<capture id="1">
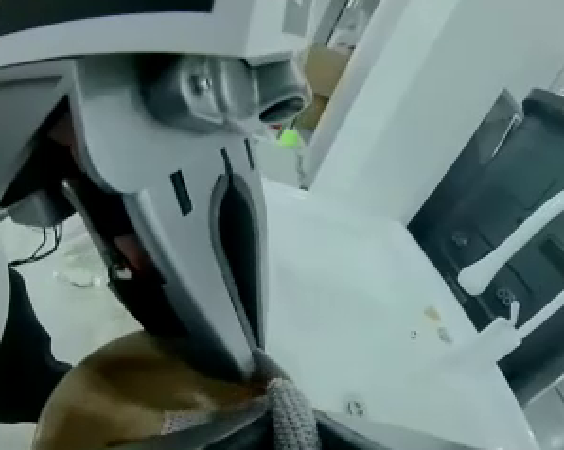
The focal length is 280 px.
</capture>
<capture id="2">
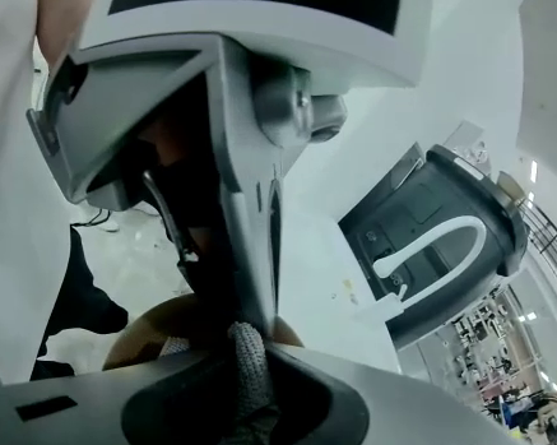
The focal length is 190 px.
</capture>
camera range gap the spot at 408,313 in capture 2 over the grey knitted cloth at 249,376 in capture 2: 542 millimeters
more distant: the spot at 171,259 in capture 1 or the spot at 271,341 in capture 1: the spot at 271,341 in capture 1
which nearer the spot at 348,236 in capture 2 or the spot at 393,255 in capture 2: the spot at 393,255 in capture 2
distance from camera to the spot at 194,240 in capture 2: 78 millimeters
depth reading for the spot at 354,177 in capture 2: 707 millimeters
